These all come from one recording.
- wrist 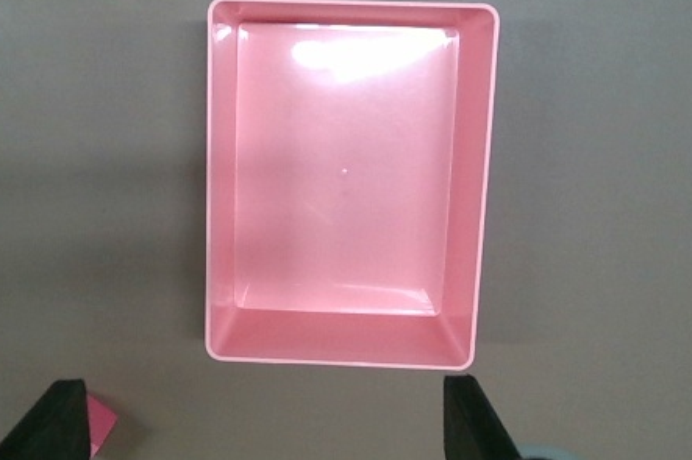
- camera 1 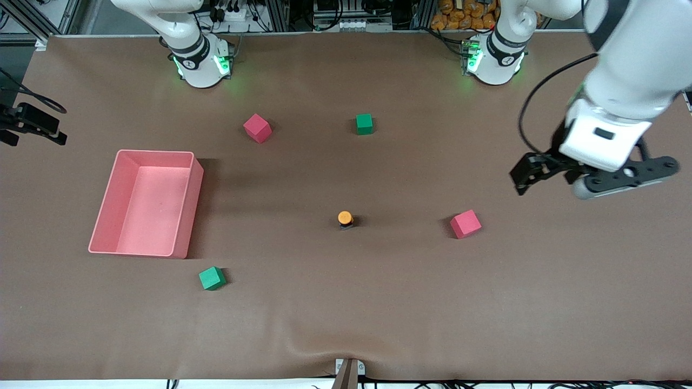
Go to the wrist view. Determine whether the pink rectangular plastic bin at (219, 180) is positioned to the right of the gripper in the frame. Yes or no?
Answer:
No
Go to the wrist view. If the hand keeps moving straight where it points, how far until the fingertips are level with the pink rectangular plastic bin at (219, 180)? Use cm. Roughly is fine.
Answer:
41 cm
